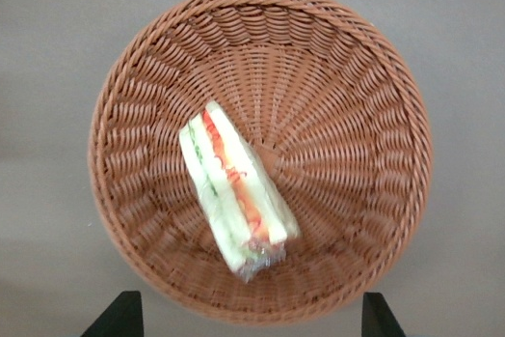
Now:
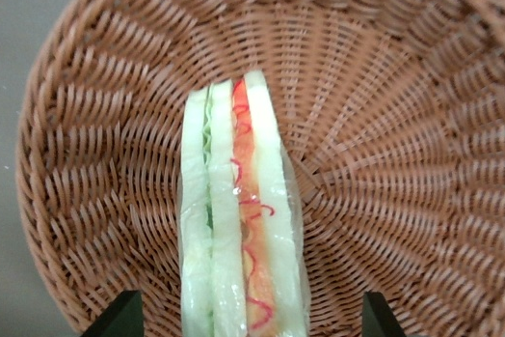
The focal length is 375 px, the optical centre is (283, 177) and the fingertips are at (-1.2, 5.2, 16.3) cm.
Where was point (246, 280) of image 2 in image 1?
[243, 213]
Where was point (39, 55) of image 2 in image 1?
[89, 144]
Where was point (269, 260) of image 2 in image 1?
[250, 196]
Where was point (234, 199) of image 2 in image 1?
[223, 176]
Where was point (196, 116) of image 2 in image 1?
[187, 142]
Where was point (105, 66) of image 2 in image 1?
[125, 136]
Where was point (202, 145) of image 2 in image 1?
[196, 156]
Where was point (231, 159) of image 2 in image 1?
[214, 156]
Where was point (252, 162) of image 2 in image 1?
[225, 152]
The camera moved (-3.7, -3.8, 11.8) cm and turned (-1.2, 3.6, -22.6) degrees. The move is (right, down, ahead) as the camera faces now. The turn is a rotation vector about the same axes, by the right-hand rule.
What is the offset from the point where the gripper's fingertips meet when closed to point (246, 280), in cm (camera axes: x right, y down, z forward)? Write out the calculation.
Match in image 1: (243, 213)
Lens distortion: small
Corrected for the turn = (243, 213) rotated by (1.2, -3.6, 22.6) degrees = (210, 183)
Shift in y = 183 - 280 = -97 px
Pixels from centre = 183 - 177 = 6 px
Depth = (focal length * move down - pixels from centre * move ahead) / shift = (375 * (-3.8) - 6 * 11.8) / (-97) = (-1425 - 70.8) / (-97) = -1495.8 / (-97) = 15.4 cm
Right of the camera = (x - centre x) * depth / focal length = (246 - 283) * 15.4 / 375 = -1.5 cm
Down from the camera = (y - centre y) * depth / focal length = (280 - 177) * 15.4 / 375 = 4.2 cm
From the fingertips = (right, down, depth) - fingertips = (-1.5, 4.2, 15.4) - (-1.2, 5.2, 16.3) = (-0.3, -1.0, -0.9) cm
Is that point where the fingertips would close? maybe
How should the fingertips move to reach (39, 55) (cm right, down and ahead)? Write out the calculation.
Match in image 1: (89, 144)
Lens distortion: small
Corrected for the turn = (89, 144) rotated by (1.2, -3.6, 22.6) degrees = (88, 55)
Shift in x = 88 - 39 = 49 px
Pixels from centre = 88 - 283 = -195 px
Depth = (focal length * move right - pixels from centre * move ahead) / shift = (375 * (-3.7) - (-195) * 11.8) / 49 = (-1387.5 - (-2301)) / 49 = 913.5 / 49 = 18.6 cm
Right of the camera = (x - centre x) * depth / focal length = (39 - 283) * 18.6 / 375 = -12.1 cm
Down from the camera = (y - centre y) * depth / focal length = (55 - 177) * 18.6 / 375 = -6.1 cm
From the fingertips = (right, down, depth) - fingertips = (-12.1, -6.1, 18.6) - (-1.2, 5.2, 16.3) = (-10.9, -11.3, 2.3) cm
Is that point where the fingertips would close? no
